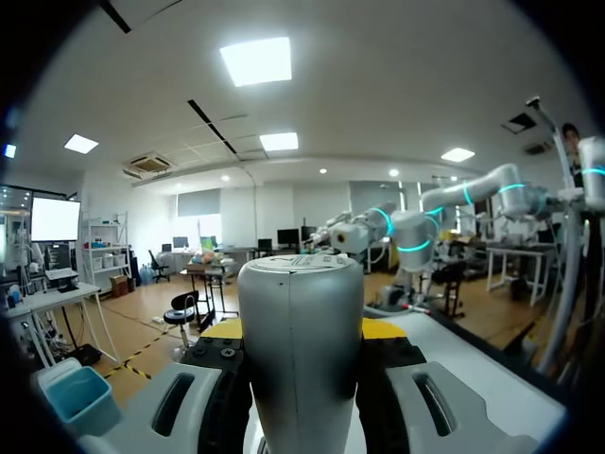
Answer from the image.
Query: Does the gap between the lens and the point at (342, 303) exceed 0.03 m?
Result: Yes.
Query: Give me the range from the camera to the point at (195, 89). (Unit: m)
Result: 1.43 m.
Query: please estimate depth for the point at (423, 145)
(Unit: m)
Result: 3.06 m.
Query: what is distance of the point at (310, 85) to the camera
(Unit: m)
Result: 1.72 m.
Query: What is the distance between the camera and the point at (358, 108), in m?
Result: 2.16 m.
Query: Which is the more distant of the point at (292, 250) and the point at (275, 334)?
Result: The point at (292, 250).
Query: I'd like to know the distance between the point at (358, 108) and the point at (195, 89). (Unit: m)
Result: 1.98 m.
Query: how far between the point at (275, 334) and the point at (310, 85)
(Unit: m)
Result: 2.32 m.
